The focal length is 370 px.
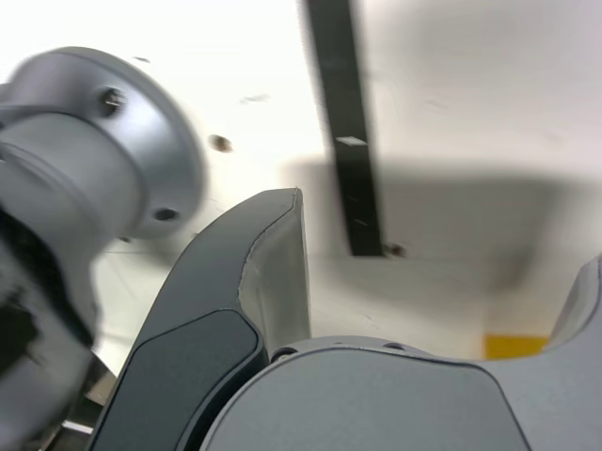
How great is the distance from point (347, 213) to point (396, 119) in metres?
0.05

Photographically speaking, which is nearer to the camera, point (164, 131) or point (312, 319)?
point (164, 131)

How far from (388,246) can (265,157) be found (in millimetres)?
78

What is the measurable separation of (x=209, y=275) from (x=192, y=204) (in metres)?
0.12

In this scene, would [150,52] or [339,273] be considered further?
[339,273]

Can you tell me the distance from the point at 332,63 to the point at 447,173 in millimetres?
67

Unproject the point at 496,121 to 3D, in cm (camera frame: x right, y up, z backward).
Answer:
(7.6, 4.0, -13.9)

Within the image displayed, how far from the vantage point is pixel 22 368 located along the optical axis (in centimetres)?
12.4

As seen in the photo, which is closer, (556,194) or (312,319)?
(556,194)

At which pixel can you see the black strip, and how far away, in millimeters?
(348, 132), 157 millimeters

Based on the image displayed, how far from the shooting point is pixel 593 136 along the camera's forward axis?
13.4 centimetres

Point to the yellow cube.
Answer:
(514, 345)

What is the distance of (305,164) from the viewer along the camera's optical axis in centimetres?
17.3

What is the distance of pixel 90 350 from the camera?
15.3 cm

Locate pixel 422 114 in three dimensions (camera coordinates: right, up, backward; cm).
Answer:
(4.9, 4.4, -14.5)

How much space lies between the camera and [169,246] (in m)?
0.23

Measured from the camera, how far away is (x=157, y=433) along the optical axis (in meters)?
0.06

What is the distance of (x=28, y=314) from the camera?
0.413 feet

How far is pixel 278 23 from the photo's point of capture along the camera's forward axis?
0.450ft
